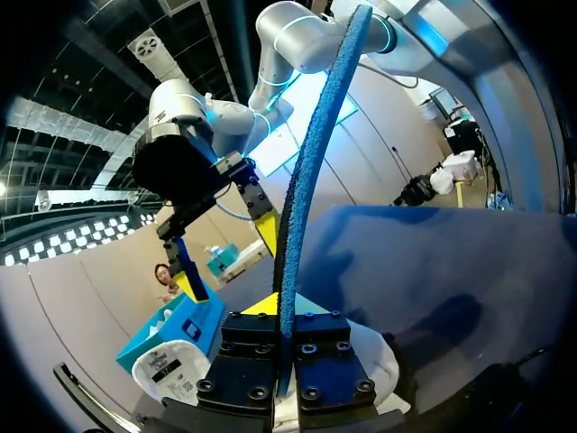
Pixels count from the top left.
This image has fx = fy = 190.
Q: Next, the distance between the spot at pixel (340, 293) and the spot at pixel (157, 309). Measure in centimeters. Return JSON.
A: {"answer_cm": 233.0}
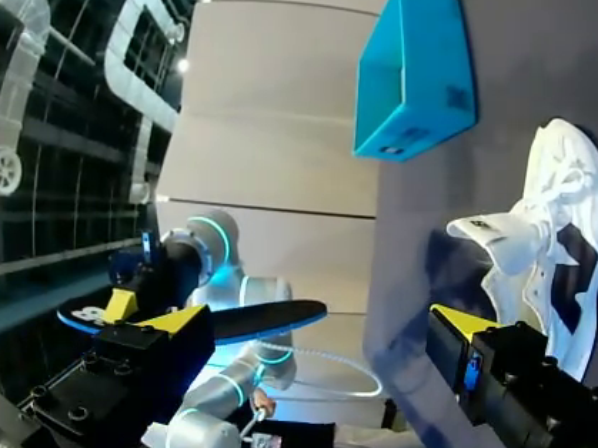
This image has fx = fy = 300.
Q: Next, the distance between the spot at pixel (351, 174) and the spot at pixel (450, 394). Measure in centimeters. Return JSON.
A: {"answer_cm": 153.3}
